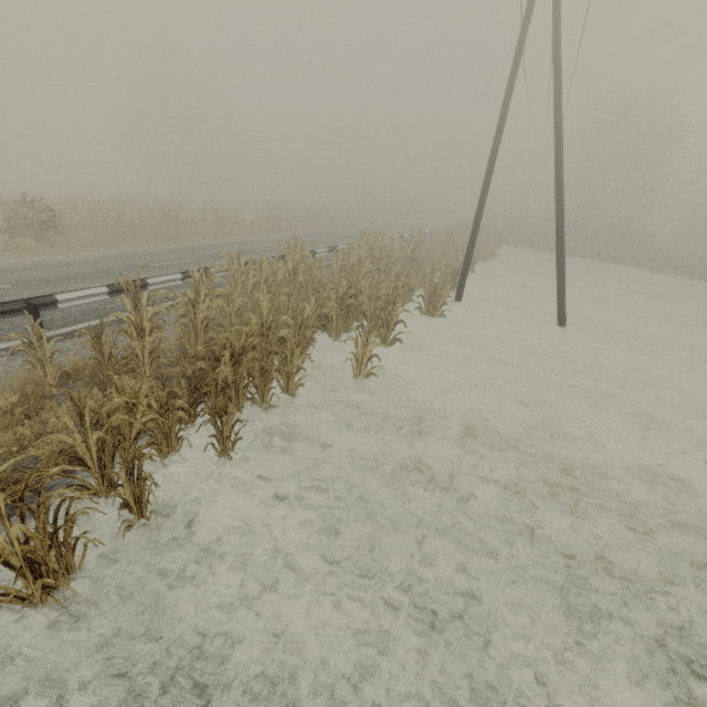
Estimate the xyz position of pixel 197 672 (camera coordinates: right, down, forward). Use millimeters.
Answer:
(-1365, 2784, 3088)

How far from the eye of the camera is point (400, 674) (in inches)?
128

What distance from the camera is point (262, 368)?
607 centimetres

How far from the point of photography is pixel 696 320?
17.0m

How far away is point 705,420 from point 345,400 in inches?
329

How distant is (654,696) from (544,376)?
23.2ft

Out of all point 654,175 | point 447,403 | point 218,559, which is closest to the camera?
point 218,559

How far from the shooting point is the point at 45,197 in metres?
31.5

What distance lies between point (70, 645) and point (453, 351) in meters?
9.40

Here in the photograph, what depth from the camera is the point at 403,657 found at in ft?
11.0

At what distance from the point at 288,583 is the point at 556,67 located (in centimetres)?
1446

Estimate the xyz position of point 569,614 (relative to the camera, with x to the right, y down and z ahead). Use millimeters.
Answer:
(2381, 2880, 3896)

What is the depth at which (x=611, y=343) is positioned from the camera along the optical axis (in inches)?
500

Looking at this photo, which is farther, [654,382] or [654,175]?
[654,175]

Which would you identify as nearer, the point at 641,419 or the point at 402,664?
the point at 402,664

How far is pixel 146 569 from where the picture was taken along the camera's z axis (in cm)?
381

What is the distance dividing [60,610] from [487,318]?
545 inches

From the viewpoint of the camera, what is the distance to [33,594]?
123 inches

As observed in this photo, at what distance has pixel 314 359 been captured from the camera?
8.79m

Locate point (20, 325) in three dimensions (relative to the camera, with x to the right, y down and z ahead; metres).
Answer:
(-6.96, -0.59, 7.38)

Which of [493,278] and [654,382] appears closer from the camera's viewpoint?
[654,382]

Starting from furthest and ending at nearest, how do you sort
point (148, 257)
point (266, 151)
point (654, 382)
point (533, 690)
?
point (266, 151) → point (148, 257) → point (654, 382) → point (533, 690)
